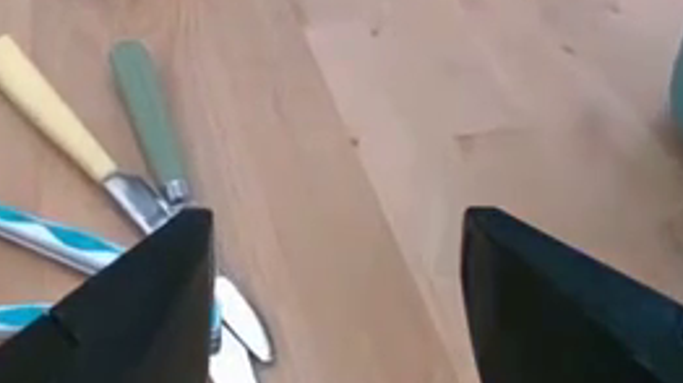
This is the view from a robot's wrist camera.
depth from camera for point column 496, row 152 38.3cm, roughly.
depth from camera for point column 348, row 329 31.3cm, roughly.
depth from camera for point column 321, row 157 37.2cm, roughly.
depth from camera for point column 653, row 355 7.1cm, roughly.
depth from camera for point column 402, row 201 35.8cm, roughly.
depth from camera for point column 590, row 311 7.9cm, roughly.
